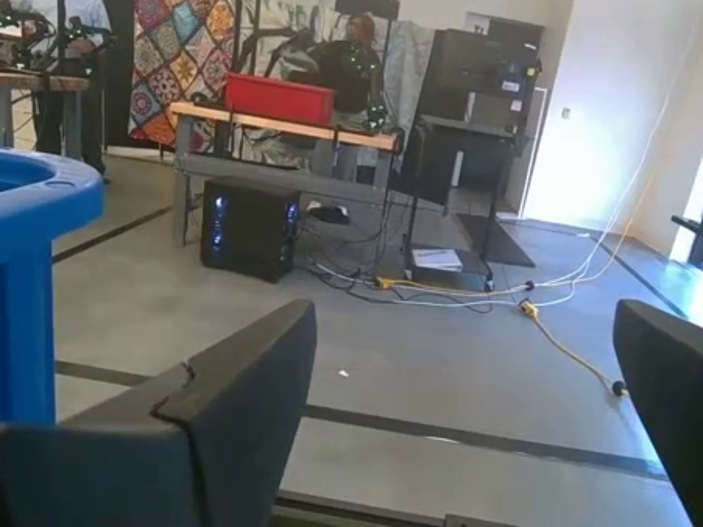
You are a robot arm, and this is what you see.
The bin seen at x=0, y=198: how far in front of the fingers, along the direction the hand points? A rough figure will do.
6cm along the approach axis.
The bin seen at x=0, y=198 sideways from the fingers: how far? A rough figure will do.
15cm to the left to line up with the bin seen at x=0, y=198.
